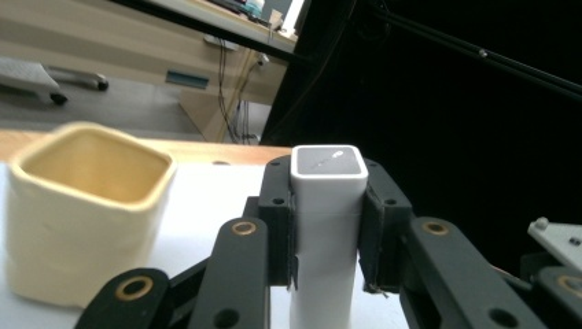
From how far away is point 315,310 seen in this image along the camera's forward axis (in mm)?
107

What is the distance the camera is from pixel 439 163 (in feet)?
4.054

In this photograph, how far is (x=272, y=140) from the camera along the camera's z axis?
159.2 cm

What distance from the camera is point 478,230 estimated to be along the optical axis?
3.705 ft

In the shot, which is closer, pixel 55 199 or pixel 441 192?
pixel 55 199

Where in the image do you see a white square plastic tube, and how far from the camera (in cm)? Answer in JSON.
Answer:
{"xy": [328, 206], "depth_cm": 9.0}

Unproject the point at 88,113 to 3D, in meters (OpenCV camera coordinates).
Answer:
(-1.044, -0.265, 1.523)

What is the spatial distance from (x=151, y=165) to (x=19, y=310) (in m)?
0.131

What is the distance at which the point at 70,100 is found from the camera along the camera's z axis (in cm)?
154.5

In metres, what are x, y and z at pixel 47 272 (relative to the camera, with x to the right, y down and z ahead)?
(-0.161, 0.071, 0.195)

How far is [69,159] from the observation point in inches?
8.81

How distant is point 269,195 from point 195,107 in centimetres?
198.7

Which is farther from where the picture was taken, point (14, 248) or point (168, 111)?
point (168, 111)

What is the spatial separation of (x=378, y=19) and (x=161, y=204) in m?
1.442

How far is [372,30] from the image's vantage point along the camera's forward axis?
1.428 m

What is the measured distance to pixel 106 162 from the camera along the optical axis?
0.242 m

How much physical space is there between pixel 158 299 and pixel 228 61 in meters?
1.617

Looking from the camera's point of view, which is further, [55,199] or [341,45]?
[341,45]
